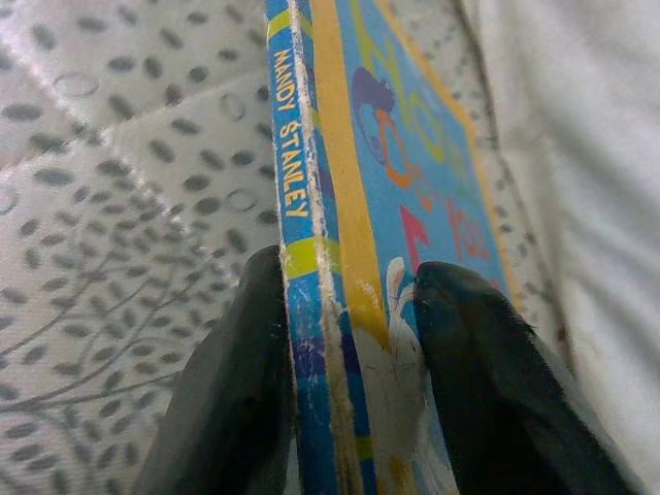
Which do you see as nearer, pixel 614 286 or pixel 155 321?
pixel 155 321

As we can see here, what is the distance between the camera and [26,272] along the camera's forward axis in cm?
9.3

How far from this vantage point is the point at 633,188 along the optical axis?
19.0 cm

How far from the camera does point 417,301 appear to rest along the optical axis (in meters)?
0.091

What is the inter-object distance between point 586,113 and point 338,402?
0.694 feet

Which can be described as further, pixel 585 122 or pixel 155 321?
pixel 585 122

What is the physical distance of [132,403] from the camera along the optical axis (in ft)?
0.307

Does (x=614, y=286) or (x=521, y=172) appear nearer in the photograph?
(x=614, y=286)

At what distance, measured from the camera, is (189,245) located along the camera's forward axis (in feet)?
0.374

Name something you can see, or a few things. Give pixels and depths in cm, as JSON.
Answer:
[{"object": "book", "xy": [340, 206], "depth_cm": 8.5}]

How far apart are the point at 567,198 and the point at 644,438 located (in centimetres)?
11.5

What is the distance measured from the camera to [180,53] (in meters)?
0.135

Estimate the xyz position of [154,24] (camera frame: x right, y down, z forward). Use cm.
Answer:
(-5.7, -7.1, 13.5)

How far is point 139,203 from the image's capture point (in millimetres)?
112

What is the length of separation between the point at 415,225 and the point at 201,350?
78mm

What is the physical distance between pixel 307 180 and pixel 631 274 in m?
0.181

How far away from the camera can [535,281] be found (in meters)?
0.241

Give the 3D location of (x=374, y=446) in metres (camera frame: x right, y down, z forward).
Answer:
(0.007, 0.033, 0.069)
